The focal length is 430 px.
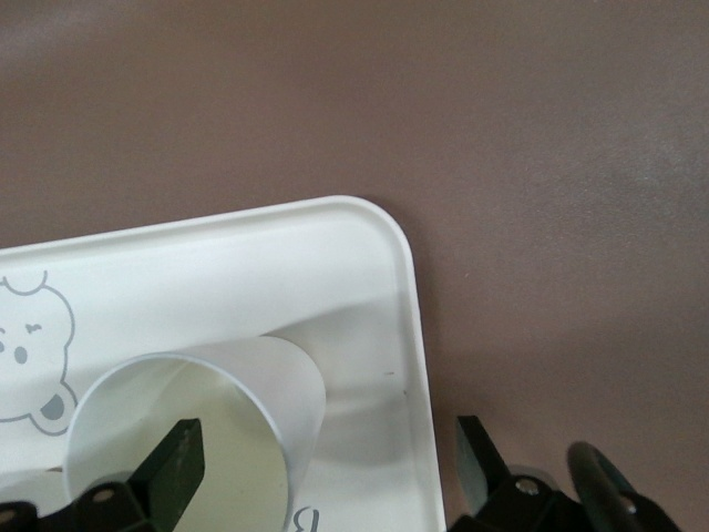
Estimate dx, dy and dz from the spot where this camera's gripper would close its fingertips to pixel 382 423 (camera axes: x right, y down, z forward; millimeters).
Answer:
(23, 13, 37)

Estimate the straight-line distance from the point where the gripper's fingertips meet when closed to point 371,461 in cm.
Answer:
5.3

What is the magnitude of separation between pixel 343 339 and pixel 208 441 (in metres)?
0.079

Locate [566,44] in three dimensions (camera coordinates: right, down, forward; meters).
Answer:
(0.092, -0.097, 0.186)

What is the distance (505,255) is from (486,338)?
0.127ft

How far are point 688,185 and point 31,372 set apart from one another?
1.107 ft

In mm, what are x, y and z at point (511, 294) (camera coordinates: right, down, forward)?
(69, 12, 193)

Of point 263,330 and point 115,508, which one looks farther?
point 263,330

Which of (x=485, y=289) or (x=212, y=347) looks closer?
(x=212, y=347)

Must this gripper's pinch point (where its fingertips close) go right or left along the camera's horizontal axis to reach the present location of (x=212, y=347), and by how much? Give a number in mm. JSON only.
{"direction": "left", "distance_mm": 46}

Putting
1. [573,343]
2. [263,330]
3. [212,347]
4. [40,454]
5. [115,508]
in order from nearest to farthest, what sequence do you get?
1. [115,508]
2. [212,347]
3. [573,343]
4. [263,330]
5. [40,454]

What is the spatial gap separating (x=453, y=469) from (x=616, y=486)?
106 millimetres

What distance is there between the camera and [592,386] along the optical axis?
188mm

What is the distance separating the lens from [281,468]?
19.5 centimetres

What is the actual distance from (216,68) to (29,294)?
6.28 inches

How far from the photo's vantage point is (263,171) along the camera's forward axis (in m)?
0.211

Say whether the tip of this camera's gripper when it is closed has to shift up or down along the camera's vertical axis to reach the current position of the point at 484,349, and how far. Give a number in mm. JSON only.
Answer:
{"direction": "up", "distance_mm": 22}

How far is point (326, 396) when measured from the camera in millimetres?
204

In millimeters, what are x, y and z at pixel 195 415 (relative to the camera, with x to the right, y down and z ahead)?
(-75, 68, 197)

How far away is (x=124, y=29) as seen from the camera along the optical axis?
8.68 inches

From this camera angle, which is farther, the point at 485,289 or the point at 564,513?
the point at 485,289

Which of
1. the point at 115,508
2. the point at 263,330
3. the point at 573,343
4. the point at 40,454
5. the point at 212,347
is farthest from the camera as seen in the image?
the point at 40,454

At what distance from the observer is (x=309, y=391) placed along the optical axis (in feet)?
0.577

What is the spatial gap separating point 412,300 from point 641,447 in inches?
4.66

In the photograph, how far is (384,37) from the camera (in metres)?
0.199

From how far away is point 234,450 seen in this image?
0.199 metres

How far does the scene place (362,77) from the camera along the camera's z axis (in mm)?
201
